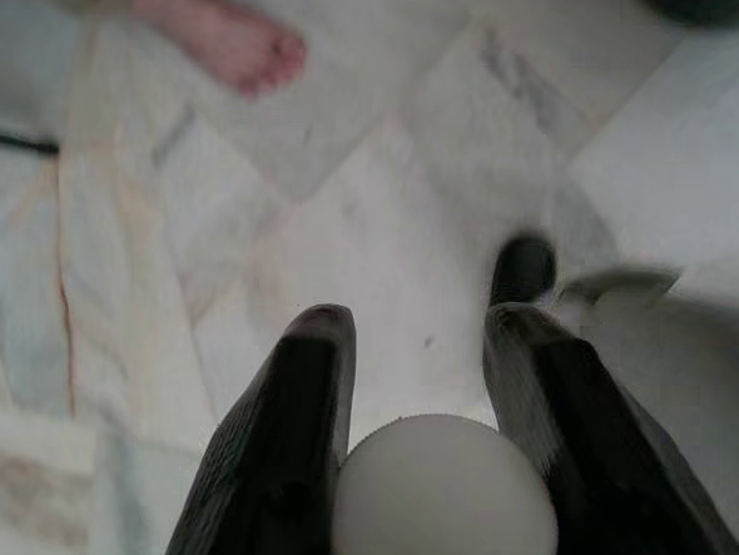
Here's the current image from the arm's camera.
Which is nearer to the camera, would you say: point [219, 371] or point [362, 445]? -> point [362, 445]
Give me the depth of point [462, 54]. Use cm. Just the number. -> 60.6
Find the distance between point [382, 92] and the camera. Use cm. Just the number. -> 62.7
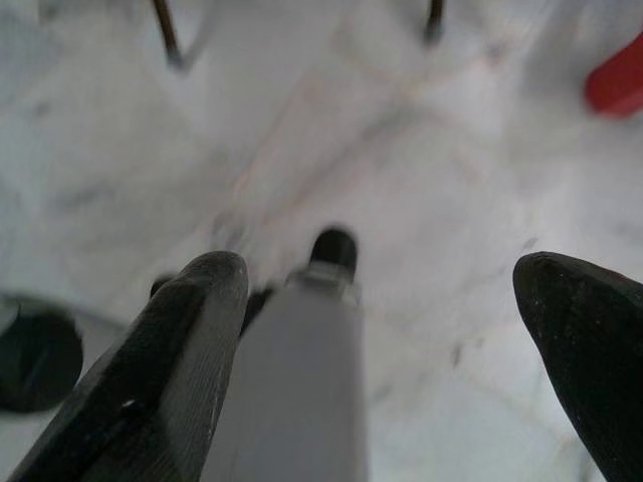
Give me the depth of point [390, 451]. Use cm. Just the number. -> 65.9
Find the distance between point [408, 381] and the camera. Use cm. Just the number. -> 65.0
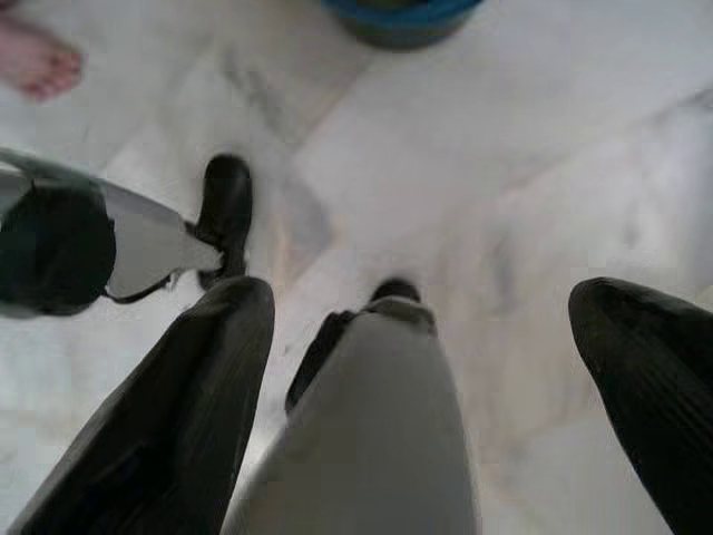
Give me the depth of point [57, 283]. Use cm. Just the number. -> 28.9
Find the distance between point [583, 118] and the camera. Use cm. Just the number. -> 58.6
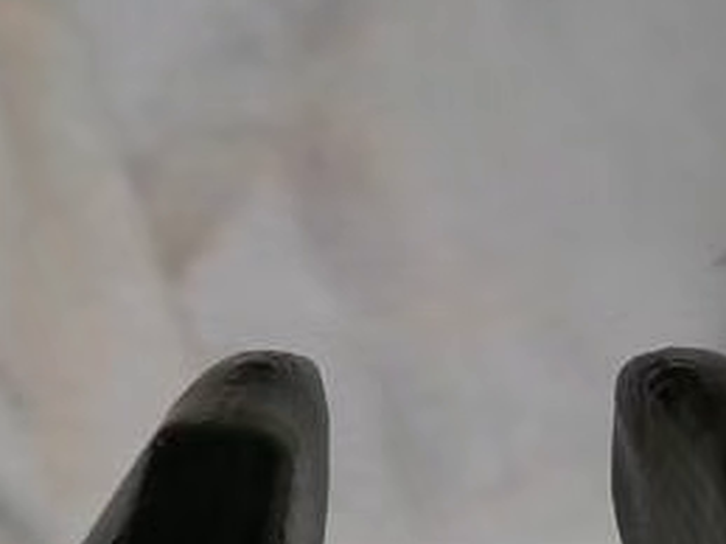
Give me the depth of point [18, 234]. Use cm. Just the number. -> 72.0
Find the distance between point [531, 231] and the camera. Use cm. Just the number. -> 63.0
